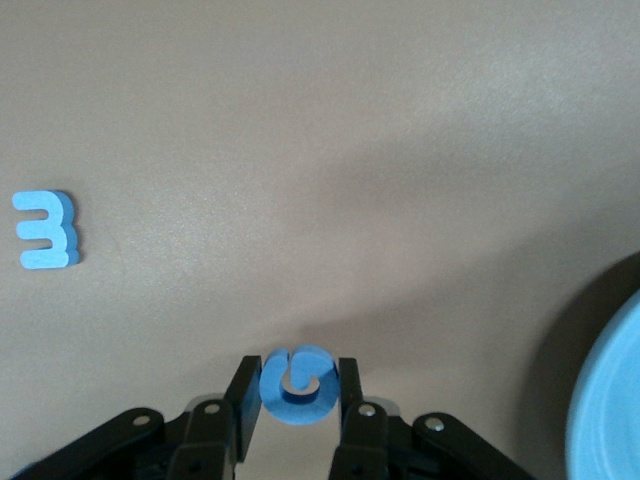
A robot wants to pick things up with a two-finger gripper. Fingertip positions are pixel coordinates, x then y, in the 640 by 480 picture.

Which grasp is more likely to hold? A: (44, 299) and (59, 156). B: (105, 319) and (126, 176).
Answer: A

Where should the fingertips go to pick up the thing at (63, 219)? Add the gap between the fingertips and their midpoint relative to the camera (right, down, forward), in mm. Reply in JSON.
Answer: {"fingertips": [[4, 232], [95, 225]], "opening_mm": 46, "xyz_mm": [-132, -7, 186]}

